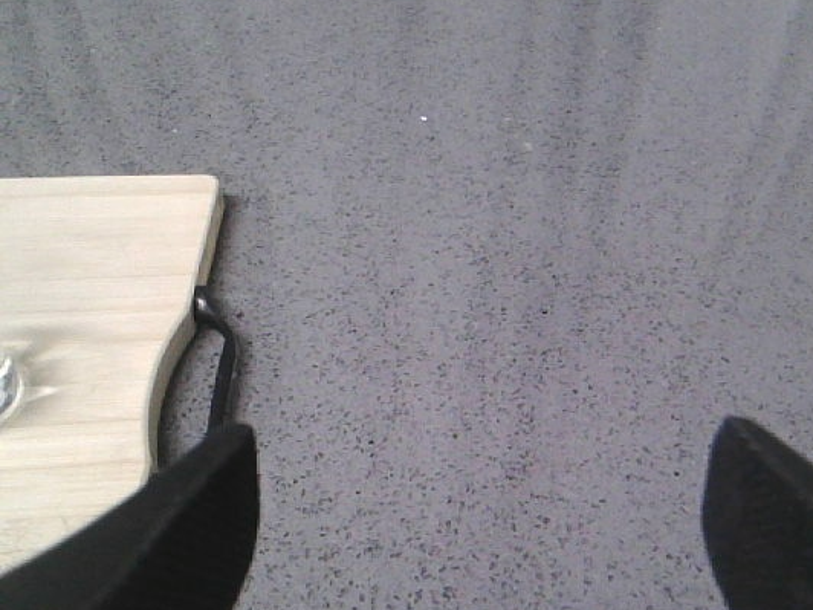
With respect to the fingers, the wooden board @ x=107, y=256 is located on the left.
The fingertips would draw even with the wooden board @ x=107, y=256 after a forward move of 240 millimetres.
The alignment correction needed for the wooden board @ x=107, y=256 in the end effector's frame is 180 millimetres to the left and 48 millimetres down.
